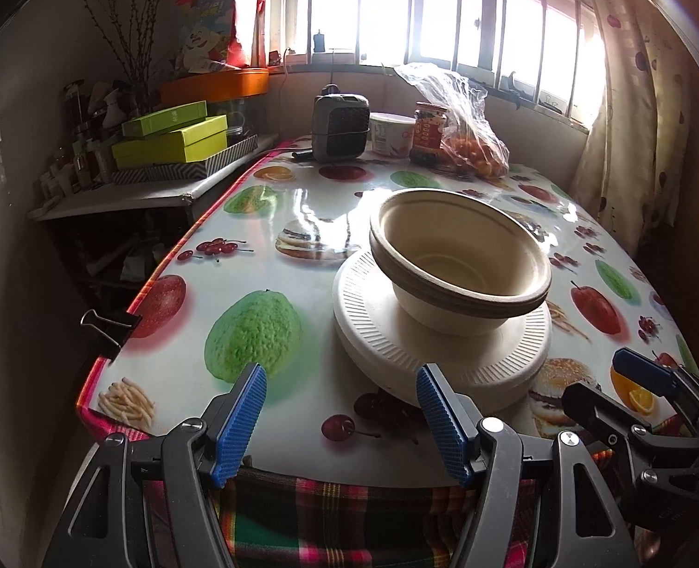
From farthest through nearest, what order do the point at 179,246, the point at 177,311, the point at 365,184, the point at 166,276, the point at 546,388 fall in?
the point at 365,184
the point at 179,246
the point at 166,276
the point at 177,311
the point at 546,388

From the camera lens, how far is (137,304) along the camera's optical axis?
21.7 centimetres

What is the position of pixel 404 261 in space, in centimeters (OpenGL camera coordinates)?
(2.9, 1.2, -14.8)

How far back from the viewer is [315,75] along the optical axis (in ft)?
2.169

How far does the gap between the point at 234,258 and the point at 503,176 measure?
1.946 ft

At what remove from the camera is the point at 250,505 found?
118 millimetres

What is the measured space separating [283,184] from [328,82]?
50.3cm

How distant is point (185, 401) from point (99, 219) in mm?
914

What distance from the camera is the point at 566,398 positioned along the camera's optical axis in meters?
0.101

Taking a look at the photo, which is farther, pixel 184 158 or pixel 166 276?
pixel 184 158

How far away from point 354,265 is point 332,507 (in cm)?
17.9

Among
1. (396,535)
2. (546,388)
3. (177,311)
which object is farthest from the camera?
(177,311)

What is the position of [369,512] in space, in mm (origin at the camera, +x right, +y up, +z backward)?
(13, -125, -120)

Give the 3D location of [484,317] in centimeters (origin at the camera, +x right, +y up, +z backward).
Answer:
(7.1, -1.7, -13.8)

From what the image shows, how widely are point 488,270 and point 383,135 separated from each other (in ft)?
1.506

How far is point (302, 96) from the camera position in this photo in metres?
0.699

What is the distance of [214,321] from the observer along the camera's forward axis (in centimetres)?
20.9

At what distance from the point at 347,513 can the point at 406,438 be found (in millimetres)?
57

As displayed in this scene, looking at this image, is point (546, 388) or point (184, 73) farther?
point (184, 73)

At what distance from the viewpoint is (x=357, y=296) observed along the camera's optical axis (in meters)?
0.210

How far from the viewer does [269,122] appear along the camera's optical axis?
29.51 inches

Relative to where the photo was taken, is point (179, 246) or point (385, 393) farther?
point (179, 246)

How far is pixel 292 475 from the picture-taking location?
130 millimetres
